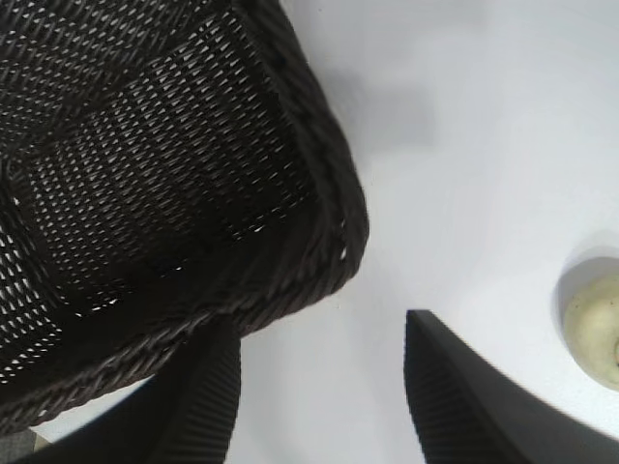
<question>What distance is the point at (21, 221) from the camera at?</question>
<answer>Looks like 351 millimeters.</answer>
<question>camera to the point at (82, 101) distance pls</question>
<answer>Roughly 332 millimeters from the viewpoint.</answer>
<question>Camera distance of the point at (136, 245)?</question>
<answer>The point at (136, 245) sits about 341 millimeters away.</answer>
